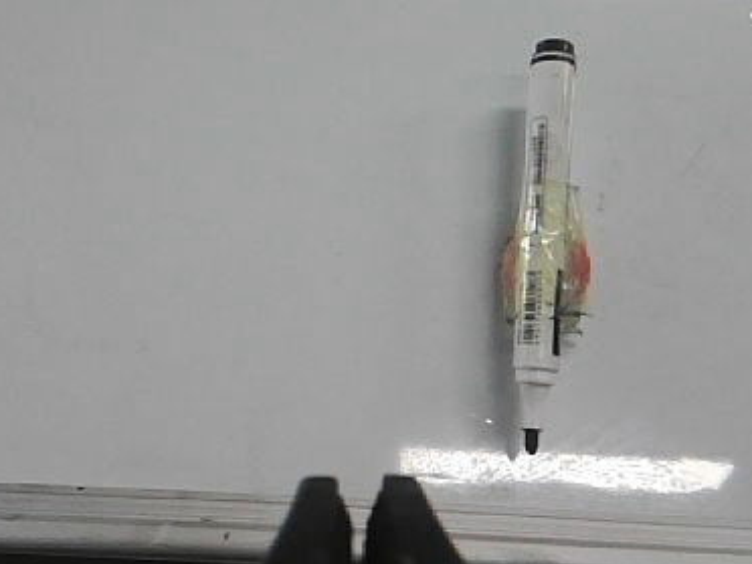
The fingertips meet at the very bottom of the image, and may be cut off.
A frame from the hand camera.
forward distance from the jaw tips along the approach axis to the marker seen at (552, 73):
23.5 cm.
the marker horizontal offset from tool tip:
6.7 cm to the right.
